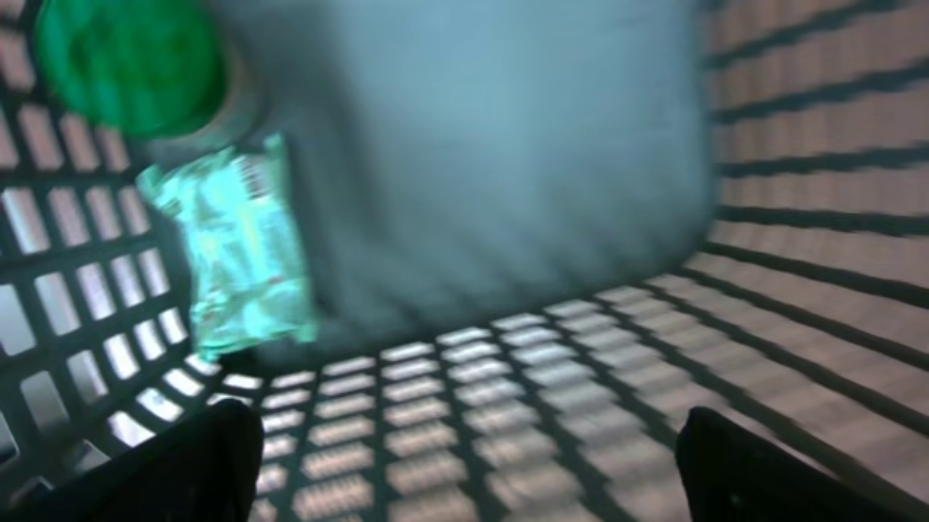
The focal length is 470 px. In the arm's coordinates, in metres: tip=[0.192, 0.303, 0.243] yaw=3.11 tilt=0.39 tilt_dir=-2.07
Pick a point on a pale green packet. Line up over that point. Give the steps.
Pale green packet: at (238, 254)
Going straight down, the gripper lands at: (402, 276)
Error right in the image ≈ -0.095 m
Error up in the image ≈ 0.017 m
Image right, in the arm's axes = (cos(yaw), sin(yaw)) = (cos(3.11), sin(3.11)) = (-1.000, 0.032)
Image up, in the arm's axes = (-sin(yaw), cos(yaw)) = (-0.032, -1.000)
Move = error right × image right + error up × image up = -0.095 × (-1.000, 0.032) + 0.017 × (-0.032, -1.000) = (0.094, -0.020) m
Target = tip + move = (0.192, 0.303) + (0.094, -0.020) = (0.286, 0.283) m
Length of the move = √(0.094² + (-0.020)²) = 0.096 m
Already lined up (within 0.02 m)? 0.096 ≥ 0.02, so no
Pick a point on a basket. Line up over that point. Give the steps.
Basket: at (813, 173)
Going straight down, the gripper lands at: (402, 276)
Error right in the image ≈ 0.209 m
Error up in the image ≈ 0.066 m
Image right, in the arm's axes = (cos(yaw), sin(yaw)) = (cos(3.11), sin(3.11)) = (-1.000, 0.032)
Image up, in the arm's axes = (-sin(yaw), cos(yaw)) = (-0.032, -1.000)
Move = error right × image right + error up × image up = 0.209 × (-1.000, 0.032) + 0.066 × (-0.032, -1.000) = (-0.211, -0.059) m
Target = tip + move = (0.192, 0.303) + (-0.211, -0.059) = (-0.019, 0.244) m
Length of the move = √((-0.211)² + (-0.059)²) = 0.219 m
Already lined up (within 0.02 m)? 0.219 ≥ 0.02, so no
